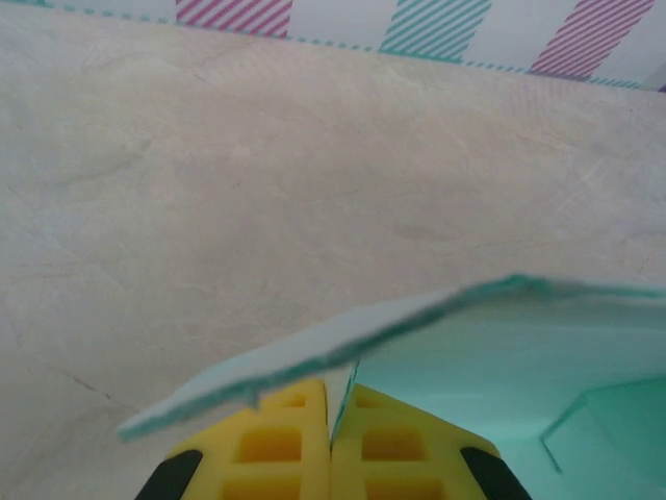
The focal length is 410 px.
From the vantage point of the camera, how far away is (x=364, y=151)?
0.929 ft

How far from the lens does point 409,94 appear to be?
33.2 centimetres

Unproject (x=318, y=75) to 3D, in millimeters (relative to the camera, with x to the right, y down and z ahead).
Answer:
(-6, -135, 313)

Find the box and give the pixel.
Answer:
(490,344)

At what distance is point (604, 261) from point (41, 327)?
0.34m

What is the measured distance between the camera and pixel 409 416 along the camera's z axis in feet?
0.24

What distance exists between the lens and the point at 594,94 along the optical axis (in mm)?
420

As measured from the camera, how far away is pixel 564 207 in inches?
12.24

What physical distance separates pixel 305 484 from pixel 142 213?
0.630 ft

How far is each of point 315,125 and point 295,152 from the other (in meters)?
0.03

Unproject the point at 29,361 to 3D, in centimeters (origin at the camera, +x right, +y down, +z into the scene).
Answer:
(-12.3, 4.6, 16.6)

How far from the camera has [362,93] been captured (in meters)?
0.32

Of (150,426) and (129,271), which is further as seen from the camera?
(129,271)

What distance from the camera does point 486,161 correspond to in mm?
314

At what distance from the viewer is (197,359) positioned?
18.5 cm

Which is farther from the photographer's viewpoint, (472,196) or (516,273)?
(472,196)

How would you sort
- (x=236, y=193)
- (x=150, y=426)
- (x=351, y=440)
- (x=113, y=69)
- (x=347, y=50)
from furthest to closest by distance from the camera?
(x=347, y=50), (x=113, y=69), (x=236, y=193), (x=150, y=426), (x=351, y=440)

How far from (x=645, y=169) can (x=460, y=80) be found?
190 mm
